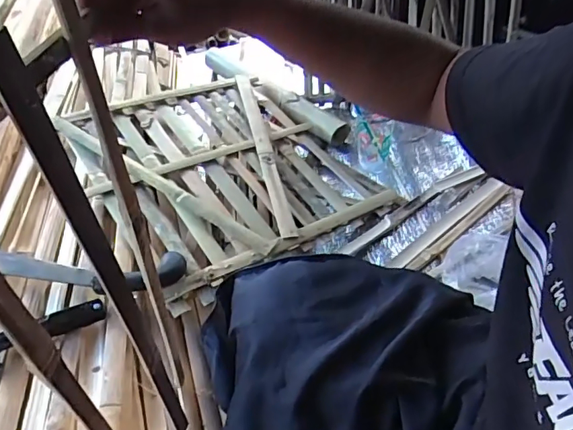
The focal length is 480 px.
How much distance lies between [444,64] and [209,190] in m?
0.533

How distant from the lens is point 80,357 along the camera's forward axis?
67.0 cm

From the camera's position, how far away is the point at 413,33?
18.20 inches

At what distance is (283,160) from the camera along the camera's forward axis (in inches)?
40.51

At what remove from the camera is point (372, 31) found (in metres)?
0.456

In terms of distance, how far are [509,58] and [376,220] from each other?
1.902 feet

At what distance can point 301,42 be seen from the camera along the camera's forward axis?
44.8 centimetres

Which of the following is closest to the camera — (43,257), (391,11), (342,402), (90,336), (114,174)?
(114,174)

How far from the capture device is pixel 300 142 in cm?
107.0

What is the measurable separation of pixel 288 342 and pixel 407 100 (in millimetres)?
319

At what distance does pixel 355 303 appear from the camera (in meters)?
0.618

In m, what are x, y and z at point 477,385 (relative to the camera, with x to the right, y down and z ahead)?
(0.200, 0.179, 0.504)

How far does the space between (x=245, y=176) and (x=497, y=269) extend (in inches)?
19.30

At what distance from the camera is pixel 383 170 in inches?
40.72

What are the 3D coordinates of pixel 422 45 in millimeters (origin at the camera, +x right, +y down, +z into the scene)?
(131, -164, 465)

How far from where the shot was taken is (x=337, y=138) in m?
1.074

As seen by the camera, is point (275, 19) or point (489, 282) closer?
point (275, 19)

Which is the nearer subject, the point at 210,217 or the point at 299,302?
the point at 299,302

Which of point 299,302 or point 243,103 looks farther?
point 243,103

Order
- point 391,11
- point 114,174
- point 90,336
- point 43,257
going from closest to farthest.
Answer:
point 114,174 < point 90,336 < point 43,257 < point 391,11

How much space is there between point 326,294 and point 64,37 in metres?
0.433

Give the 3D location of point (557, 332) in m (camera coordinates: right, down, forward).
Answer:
(0.177, 0.077, 0.315)

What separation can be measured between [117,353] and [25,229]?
25.5 centimetres
